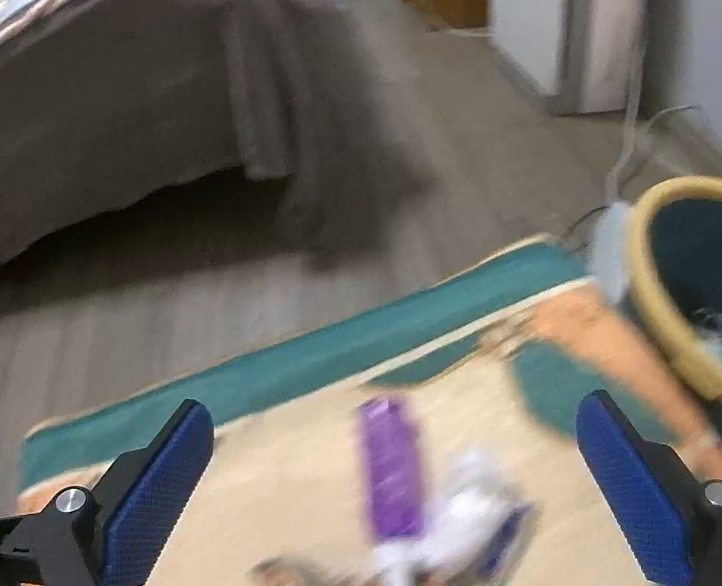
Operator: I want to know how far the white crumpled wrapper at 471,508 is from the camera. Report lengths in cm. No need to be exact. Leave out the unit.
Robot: 22
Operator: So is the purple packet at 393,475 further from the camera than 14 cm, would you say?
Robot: Yes
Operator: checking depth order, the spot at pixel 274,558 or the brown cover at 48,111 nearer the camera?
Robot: spot at pixel 274,558
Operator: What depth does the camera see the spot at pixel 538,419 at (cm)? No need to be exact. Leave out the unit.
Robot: 28
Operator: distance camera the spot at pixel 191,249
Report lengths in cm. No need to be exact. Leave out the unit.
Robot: 80
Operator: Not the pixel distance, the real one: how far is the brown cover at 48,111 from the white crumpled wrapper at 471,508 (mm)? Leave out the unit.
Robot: 760
